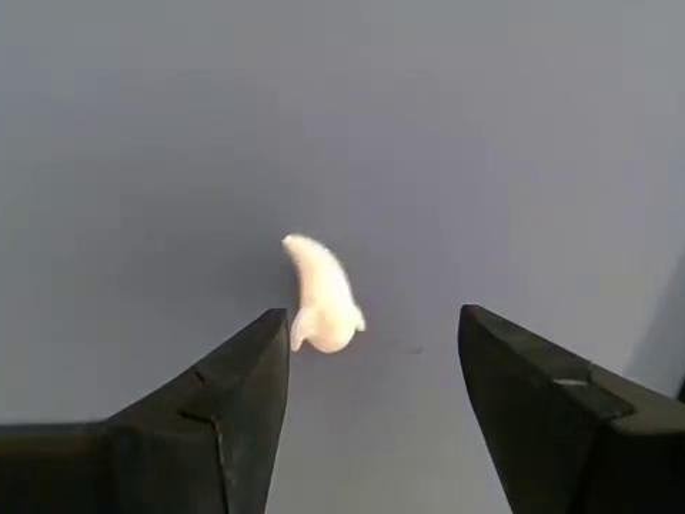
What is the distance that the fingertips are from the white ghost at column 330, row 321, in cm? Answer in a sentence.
Measured from the fingertips, the white ghost at column 330, row 321 is 1.6 cm away.
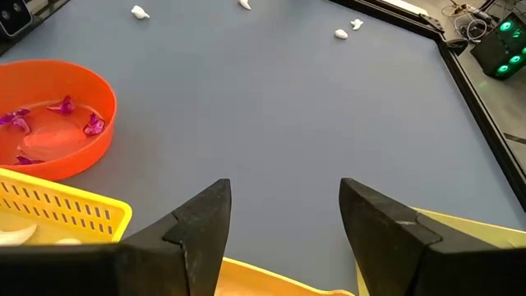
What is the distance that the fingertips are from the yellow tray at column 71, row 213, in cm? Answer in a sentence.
Measured from the fingertips, the yellow tray at column 71, row 213 is 18.4 cm away.
